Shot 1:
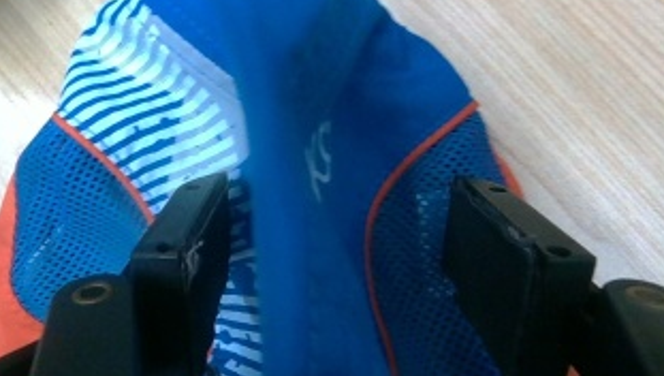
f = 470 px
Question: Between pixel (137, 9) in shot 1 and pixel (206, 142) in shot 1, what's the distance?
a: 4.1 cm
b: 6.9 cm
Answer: a

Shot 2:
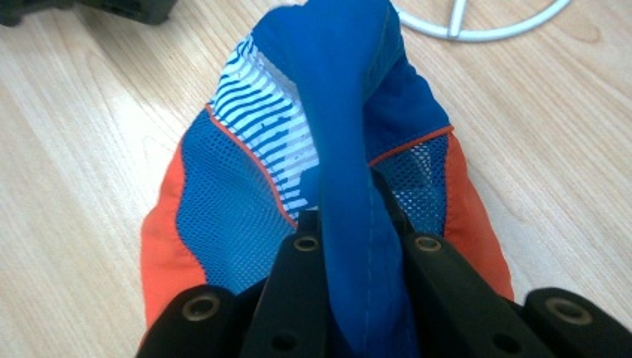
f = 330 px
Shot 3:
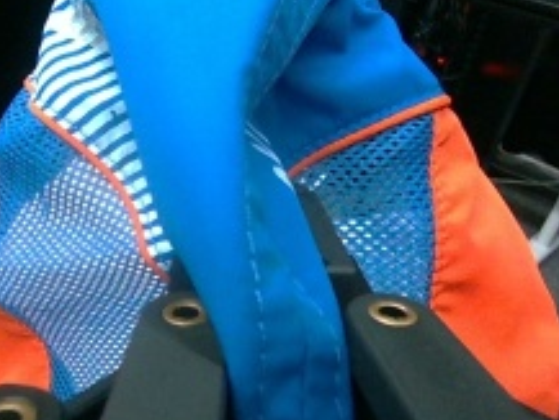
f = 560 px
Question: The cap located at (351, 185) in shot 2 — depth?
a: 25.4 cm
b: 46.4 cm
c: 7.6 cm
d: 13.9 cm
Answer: c

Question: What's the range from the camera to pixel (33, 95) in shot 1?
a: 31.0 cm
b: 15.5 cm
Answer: b

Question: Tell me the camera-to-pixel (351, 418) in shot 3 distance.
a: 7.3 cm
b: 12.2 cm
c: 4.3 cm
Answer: a

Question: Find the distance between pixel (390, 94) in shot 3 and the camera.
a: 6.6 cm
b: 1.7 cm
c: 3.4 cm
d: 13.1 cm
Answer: d

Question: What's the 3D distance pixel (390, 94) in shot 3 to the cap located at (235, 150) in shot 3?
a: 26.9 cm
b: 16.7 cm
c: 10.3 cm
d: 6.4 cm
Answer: d

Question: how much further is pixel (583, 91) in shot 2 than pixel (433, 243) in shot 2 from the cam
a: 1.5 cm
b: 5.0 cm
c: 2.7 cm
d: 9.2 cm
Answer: d

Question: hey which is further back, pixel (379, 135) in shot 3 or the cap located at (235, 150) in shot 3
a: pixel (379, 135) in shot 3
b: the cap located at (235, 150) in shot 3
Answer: a

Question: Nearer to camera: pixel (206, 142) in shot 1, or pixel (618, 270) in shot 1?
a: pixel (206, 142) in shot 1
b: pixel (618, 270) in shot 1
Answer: a

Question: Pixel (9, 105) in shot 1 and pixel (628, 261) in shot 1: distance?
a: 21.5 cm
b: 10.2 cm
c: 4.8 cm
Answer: a

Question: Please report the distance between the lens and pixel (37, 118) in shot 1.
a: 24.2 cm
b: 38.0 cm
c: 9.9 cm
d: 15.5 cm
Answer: d

